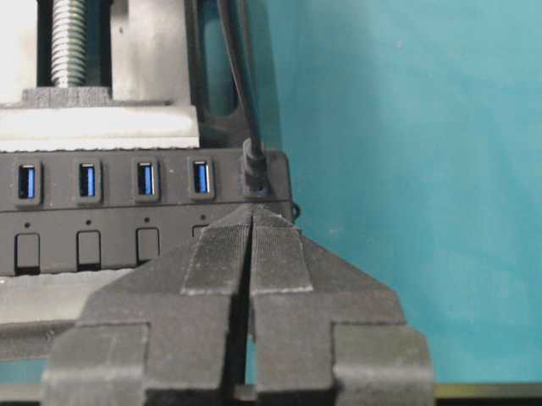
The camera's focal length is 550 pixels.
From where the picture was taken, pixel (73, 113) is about 20.9 centimetres away.
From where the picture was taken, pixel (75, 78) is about 22.4 centimetres away.
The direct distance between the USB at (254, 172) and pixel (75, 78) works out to 8.8 centimetres.
